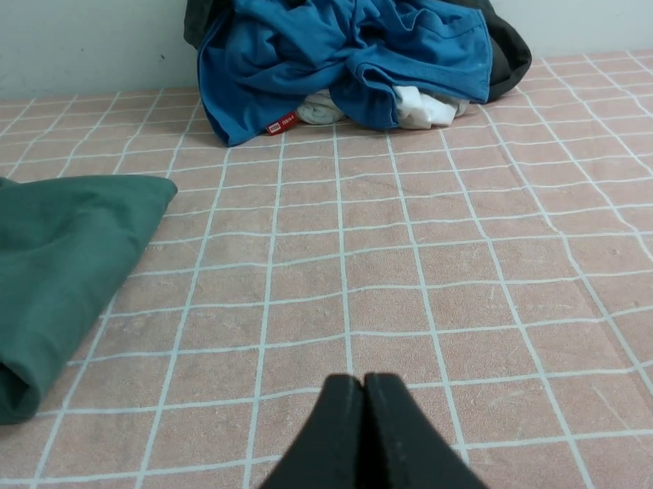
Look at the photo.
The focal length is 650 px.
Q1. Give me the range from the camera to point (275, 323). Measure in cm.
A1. around 37.2 cm

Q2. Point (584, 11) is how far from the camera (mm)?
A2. around 717 mm

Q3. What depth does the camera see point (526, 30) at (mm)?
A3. around 729 mm

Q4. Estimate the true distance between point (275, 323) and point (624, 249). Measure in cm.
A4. around 22.3 cm

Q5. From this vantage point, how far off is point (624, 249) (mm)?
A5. around 405 mm

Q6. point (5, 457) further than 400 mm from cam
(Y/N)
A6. N

